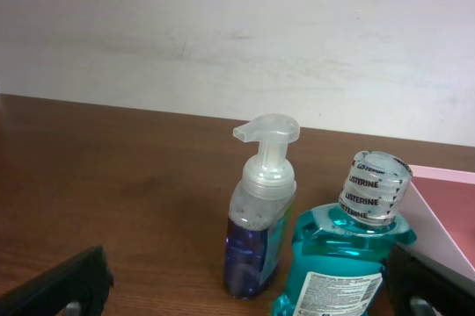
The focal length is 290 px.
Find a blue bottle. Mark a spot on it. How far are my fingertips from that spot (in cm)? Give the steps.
Where the fingertips would meet: pixel (246, 259), depth ≈ 9.5 cm
Blue bottle: pixel (265, 189), depth ≈ 21.4 cm
Ahead = object depth - fingertip depth = 21.4 - 9.5 = 11.9 cm
Right of the fingertips ≈ 1.3 cm
Down from the fingertips ≈ -1.1 cm
Total distance = sqrt(ahead^2 + right^2 + down^2) = sqrt(11.9^2 + 1.3^2 + (-1.1)^2) = 12.0 cm
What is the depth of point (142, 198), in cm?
36.6
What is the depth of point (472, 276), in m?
0.200
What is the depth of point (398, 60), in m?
0.553
